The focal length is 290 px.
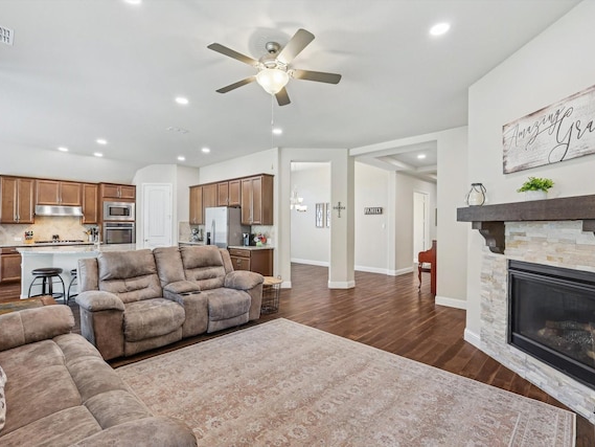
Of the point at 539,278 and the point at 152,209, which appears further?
the point at 152,209

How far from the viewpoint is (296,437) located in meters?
1.82

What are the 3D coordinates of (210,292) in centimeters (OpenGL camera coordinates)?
(-108, -85, -360)

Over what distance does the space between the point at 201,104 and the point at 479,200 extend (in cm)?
344

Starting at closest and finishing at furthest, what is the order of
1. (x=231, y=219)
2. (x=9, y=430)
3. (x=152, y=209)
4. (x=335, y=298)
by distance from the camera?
(x=9, y=430) → (x=335, y=298) → (x=231, y=219) → (x=152, y=209)

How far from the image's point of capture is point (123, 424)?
1.06 m

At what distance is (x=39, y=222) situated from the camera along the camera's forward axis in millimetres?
6749

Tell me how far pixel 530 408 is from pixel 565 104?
7.33 feet

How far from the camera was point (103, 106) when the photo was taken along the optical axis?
382 cm

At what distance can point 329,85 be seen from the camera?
3.26 m

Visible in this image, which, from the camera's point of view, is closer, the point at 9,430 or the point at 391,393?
the point at 9,430

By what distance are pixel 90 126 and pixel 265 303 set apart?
400 cm

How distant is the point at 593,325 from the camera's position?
2243mm

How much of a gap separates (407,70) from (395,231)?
198 inches

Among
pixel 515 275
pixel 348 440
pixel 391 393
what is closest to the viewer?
pixel 348 440

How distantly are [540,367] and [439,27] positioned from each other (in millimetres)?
2859

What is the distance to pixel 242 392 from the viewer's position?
2270 millimetres

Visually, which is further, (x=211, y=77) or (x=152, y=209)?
(x=152, y=209)

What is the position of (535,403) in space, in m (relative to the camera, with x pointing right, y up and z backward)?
(1.74, -1.32, -2.23)

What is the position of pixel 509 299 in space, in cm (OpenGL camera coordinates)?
(201, -72, -288)

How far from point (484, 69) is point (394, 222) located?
15.6 ft

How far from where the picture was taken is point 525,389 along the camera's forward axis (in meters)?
2.43

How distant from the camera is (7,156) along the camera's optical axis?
230 inches
